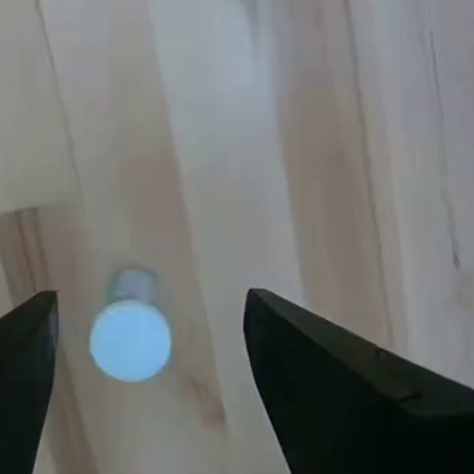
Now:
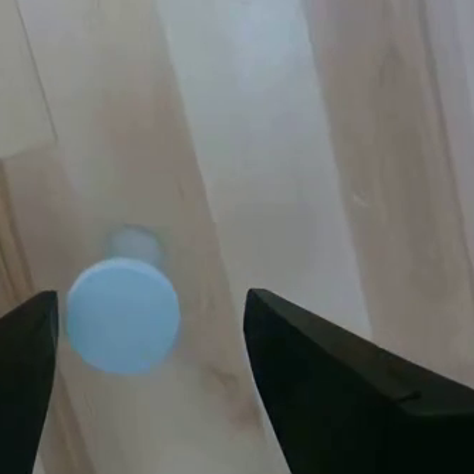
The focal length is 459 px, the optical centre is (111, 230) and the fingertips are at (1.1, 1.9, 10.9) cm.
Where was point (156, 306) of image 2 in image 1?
[152, 331]
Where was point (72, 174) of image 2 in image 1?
[93, 223]
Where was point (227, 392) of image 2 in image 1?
[198, 398]
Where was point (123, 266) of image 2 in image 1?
[129, 299]
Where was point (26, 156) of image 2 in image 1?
[57, 206]
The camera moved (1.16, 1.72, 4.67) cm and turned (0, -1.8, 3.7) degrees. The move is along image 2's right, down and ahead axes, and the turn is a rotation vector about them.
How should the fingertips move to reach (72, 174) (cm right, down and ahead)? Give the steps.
Same point in image 1: (93, 223)
Lens distortion: small
Corrected for the turn = (93, 223) rotated by (0, 1.8, -3.7) degrees = (107, 224)
Parallax in y = 224 - 174 = 50 px
Pixels from centre = 224 - 230 = -6 px
Depth = (focal length * move down - pixels from centre * move ahead) / parallax = (459 * 1.72 - (-6) * 4.67) / 50 = (789.48 - (-28.02)) / 50 = 817.5 / 50 = 16.4 cm
Right of the camera = (x - centre x) * depth / focal length = (72 - 111) * 16.4 / 459 = -1.4 cm
Down from the camera = (y - centre y) * depth / focal length = (174 - 230) * 16.4 / 459 = -2.0 cm
From the fingertips = (right, down, depth) - fingertips = (-1.4, -2.0, 16.4) - (1.1, 1.9, 10.9) = (-2.5, -3.9, 5.5) cm
Between the fingers? no
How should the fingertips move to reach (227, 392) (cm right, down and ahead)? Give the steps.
Same point in image 1: (198, 398)
Lens distortion: small
Corrected for the turn = (198, 398) rotated by (0, 1.8, -3.7) degrees = (224, 393)
Parallax in x = 224 - 227 = -3 px, too small to triangulate
Depth: about 16.9 cm
Right of the camera = (x - centre x) * depth / focal length = (227 - 111) * 16.9 / 459 = 4.3 cm
Down from the camera = (y - centre y) * depth / focal length = (392 - 230) * 16.9 / 459 = 6.0 cm
From the fingertips = (right, down, depth) - fingertips = (4.3, 6.0, 16.9) - (1.1, 1.9, 10.9) = (3.2, 4.1, 6.0) cm
Between the fingers? no
